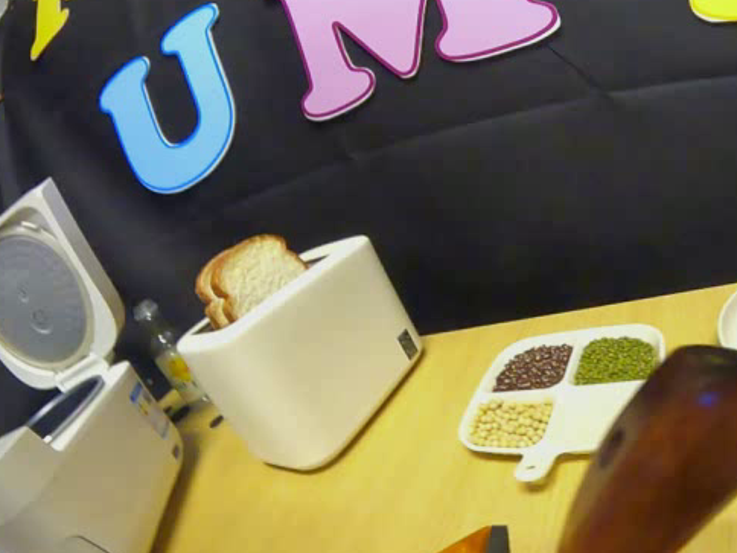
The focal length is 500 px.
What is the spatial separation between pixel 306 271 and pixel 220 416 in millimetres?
336

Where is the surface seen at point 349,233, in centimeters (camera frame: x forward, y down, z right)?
(68.8, -6.7, -2.9)

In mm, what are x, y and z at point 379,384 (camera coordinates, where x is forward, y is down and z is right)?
(465, 117, 8)

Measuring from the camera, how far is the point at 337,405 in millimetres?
423

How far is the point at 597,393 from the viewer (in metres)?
0.304

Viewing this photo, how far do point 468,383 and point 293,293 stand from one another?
18.2cm

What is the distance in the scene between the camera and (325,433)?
41.2cm

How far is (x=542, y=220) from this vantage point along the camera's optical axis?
54.9 centimetres

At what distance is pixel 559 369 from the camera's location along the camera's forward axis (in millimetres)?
358

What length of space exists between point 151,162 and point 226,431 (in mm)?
545

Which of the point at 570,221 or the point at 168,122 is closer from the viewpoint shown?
the point at 570,221

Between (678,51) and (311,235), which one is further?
(311,235)

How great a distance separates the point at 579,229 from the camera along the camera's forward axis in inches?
20.96

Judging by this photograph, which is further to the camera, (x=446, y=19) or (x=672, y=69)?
(x=446, y=19)

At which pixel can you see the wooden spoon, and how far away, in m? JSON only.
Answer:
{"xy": [670, 474], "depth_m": 0.055}

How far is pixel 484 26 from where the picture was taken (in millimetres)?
486

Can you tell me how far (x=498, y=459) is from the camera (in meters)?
0.313

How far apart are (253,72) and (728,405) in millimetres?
739
